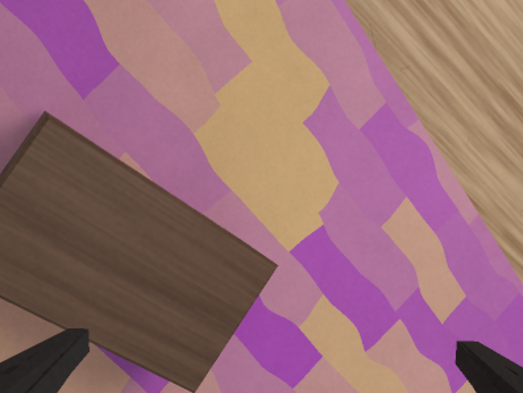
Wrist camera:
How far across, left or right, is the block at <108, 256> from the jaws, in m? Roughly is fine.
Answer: Left: 0.05m.
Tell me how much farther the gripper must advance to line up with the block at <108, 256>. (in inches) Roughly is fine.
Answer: 1in.
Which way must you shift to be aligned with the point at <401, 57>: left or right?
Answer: Right.
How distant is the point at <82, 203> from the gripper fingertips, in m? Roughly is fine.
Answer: 0.06m.
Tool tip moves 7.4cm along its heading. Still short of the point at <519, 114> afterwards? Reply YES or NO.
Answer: YES.
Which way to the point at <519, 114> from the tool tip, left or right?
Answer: Right.
